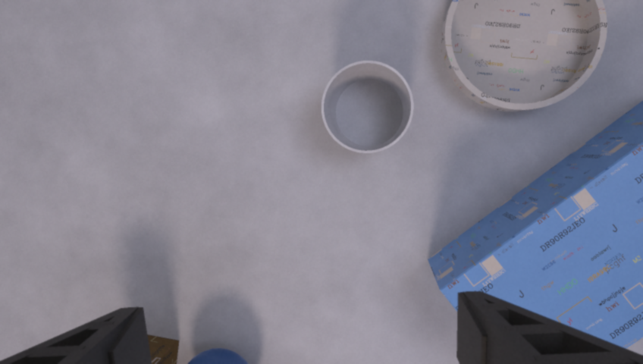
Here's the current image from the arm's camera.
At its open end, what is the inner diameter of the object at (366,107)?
5.5 cm
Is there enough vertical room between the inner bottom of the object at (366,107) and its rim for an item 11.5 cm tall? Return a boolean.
False
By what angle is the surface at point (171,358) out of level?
90 deg
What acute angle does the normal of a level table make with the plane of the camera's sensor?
82 deg
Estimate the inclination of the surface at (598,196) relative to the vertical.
90 deg
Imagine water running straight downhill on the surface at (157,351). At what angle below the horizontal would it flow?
90 deg
